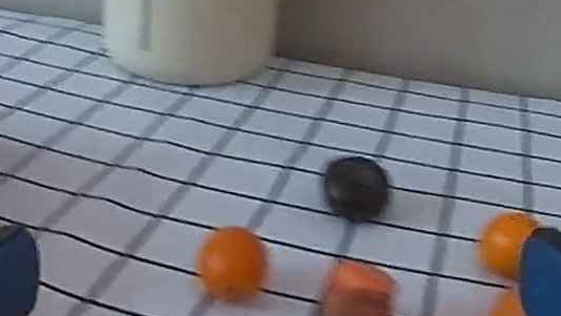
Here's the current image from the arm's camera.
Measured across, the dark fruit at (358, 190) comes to 3.5 cm.
